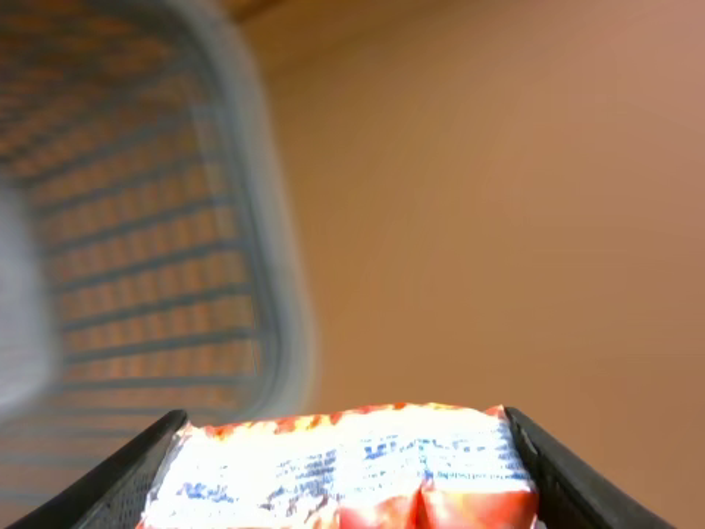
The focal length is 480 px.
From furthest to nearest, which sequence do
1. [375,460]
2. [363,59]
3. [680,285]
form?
[363,59] → [680,285] → [375,460]

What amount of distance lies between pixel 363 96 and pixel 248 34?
157 mm

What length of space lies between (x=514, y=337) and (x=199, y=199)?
0.362 meters

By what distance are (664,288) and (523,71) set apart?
260mm

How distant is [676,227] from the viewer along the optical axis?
45.0 centimetres

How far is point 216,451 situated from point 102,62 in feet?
1.174

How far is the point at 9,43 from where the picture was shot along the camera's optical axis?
30.2 cm

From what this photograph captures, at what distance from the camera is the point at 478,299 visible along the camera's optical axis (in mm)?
541

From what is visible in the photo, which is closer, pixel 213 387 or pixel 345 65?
pixel 213 387

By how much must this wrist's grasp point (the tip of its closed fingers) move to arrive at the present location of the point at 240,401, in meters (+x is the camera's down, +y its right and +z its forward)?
(0.059, -0.074, 0.226)

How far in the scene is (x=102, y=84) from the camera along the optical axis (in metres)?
0.362

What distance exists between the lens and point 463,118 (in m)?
0.529

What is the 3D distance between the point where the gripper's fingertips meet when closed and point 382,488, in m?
0.021

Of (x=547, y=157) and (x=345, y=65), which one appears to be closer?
(x=547, y=157)

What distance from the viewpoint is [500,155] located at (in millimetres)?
516

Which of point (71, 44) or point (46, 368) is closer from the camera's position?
point (71, 44)

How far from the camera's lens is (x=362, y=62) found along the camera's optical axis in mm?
575

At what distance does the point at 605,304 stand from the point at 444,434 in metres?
0.468

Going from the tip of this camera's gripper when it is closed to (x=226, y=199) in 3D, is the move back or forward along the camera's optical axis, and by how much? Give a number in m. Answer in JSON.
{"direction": "forward", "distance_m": 0.270}

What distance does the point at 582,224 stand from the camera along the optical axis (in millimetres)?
487

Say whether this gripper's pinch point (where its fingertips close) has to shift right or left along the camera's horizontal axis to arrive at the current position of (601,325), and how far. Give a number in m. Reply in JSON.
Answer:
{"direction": "right", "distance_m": 0.257}

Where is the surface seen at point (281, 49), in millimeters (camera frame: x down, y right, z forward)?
(-270, -90, 595)

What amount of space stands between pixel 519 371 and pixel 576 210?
0.598 ft

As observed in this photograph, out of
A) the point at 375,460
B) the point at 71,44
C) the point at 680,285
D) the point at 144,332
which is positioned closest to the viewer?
the point at 375,460

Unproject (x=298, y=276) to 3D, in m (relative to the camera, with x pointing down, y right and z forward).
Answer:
(0.016, -0.071, 0.628)

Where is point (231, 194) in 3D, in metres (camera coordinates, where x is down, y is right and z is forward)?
(-0.053, -0.093, 0.364)

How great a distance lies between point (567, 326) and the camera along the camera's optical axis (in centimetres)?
50.3
